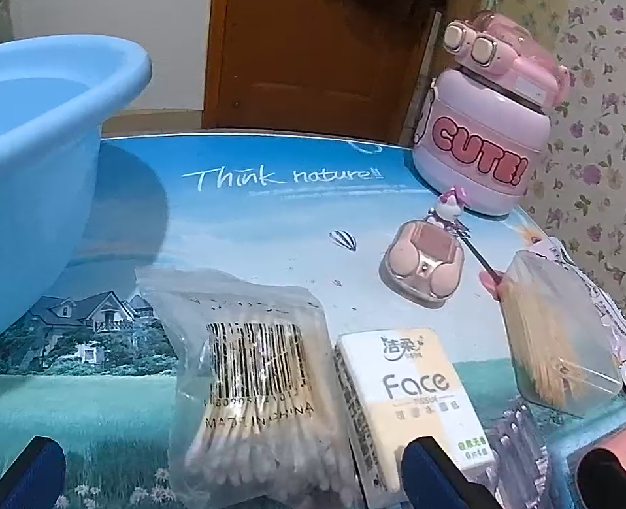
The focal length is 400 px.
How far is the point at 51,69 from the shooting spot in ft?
0.619

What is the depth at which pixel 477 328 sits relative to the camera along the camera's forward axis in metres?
0.204

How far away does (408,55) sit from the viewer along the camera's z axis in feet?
5.151

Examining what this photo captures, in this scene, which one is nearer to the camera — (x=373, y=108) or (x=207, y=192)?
(x=207, y=192)

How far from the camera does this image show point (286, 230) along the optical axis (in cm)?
22.8

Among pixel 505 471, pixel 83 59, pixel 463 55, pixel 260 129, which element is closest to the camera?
pixel 505 471

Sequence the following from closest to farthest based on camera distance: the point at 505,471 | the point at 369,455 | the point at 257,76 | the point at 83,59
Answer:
1. the point at 369,455
2. the point at 505,471
3. the point at 83,59
4. the point at 257,76

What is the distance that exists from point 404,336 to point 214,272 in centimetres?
9.1

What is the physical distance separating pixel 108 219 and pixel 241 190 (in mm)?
86

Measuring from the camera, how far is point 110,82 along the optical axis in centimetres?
10.8

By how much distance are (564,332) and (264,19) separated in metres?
1.499

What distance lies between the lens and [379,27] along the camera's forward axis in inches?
57.20

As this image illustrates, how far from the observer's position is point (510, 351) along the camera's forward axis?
0.646 ft

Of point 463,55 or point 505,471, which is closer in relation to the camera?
point 505,471

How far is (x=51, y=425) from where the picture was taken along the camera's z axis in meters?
0.108

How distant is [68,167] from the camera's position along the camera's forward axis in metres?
0.109

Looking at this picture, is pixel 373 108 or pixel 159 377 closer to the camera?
pixel 159 377

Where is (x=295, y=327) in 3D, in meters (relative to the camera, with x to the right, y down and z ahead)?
(-0.006, 0.026, 0.141)

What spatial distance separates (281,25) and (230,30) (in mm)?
189

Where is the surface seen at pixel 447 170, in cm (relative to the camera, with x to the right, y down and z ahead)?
(10.7, -6.8, 30.0)

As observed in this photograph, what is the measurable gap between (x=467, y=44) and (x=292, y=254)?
212 millimetres

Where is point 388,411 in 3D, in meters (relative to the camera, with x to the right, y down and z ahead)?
(0.027, 0.051, 0.125)

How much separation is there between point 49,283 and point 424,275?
0.175m
